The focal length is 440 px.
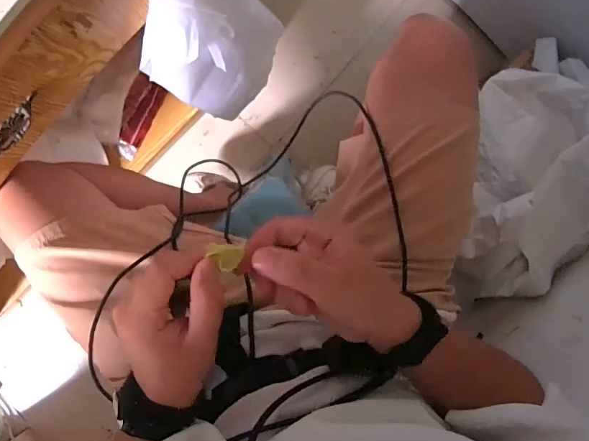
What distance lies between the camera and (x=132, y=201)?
568mm

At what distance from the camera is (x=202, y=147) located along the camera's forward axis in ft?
3.480

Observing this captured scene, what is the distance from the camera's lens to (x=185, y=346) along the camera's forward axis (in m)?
0.279

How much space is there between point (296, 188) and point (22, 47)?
0.695m

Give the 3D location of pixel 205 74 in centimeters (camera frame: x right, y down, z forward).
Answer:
(-11.1, -19.1, 54.8)

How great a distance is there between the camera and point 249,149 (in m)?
1.060

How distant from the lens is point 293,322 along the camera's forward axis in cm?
45.0

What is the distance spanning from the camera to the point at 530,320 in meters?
0.651

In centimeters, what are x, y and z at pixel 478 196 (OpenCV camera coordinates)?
(31.3, -3.4, 69.2)

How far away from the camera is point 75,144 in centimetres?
88.1

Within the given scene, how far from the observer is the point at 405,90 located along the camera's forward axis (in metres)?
0.511

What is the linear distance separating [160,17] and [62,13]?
0.121 meters

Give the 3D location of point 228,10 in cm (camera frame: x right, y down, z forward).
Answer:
(-6.6, -24.5, 47.3)

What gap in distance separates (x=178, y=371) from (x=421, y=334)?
0.593 feet

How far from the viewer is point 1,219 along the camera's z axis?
48.6 centimetres
